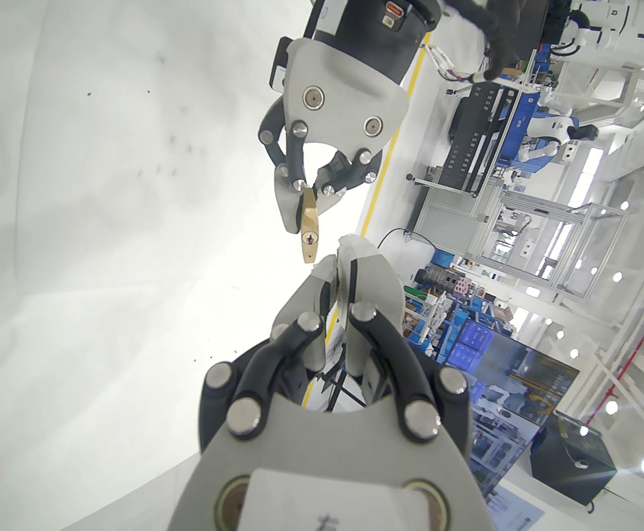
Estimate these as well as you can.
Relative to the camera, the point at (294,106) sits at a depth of 0.125 meters.
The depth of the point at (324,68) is 0.113 meters.
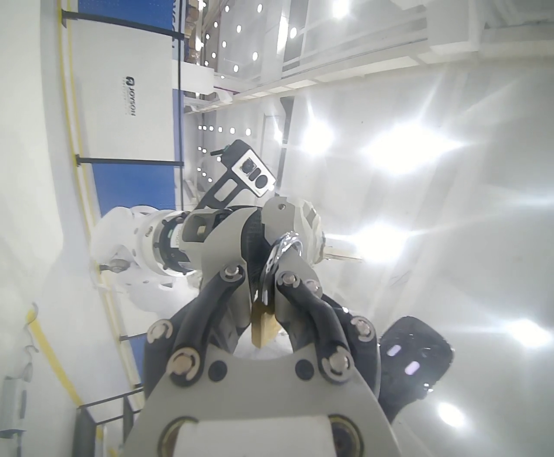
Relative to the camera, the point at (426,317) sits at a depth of 4.279 meters.
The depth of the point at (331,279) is 6.692 meters.
